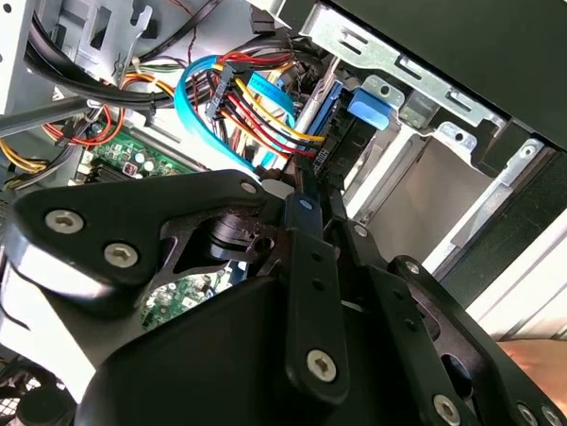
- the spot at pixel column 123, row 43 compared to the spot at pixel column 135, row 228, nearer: spot at pixel column 135, row 228
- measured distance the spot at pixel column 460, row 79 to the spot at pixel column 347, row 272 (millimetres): 79
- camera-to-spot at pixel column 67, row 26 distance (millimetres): 288
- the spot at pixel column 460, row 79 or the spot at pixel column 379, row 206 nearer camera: spot at pixel column 460, row 79
